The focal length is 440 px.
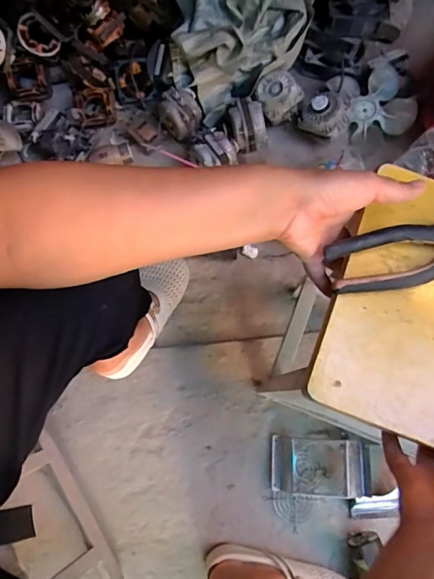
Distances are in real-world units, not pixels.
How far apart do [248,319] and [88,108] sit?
22.64 inches

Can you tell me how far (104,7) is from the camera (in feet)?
2.818

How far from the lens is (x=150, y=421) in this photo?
0.790 m

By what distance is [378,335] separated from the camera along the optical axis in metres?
0.381

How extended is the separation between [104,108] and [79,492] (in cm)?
75.7

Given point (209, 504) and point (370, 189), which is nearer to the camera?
point (370, 189)

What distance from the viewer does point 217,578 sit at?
26.14 inches

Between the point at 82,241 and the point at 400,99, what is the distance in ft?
2.662

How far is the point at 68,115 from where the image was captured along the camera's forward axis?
0.926m

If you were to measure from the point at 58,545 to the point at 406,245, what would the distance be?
0.740 meters

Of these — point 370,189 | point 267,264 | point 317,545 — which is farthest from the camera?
point 267,264

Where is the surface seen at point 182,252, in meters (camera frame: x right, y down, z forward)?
(-0.027, -0.028, 0.335)

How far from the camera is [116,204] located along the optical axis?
29.8 centimetres

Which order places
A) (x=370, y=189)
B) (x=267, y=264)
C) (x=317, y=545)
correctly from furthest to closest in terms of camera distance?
(x=267, y=264)
(x=317, y=545)
(x=370, y=189)

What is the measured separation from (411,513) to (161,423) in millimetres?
542

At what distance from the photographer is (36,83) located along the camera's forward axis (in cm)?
90.6

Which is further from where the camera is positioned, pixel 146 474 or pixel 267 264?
pixel 267 264

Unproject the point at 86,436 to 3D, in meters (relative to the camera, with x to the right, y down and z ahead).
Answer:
(-0.232, 0.261, 0.784)

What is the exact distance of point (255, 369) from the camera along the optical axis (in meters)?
0.806

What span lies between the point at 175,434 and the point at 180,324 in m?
0.198

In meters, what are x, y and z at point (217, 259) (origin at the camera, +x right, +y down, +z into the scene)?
(0.002, -0.059, 0.869)

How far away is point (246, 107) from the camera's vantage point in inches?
34.27

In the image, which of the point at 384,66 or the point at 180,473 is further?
the point at 384,66
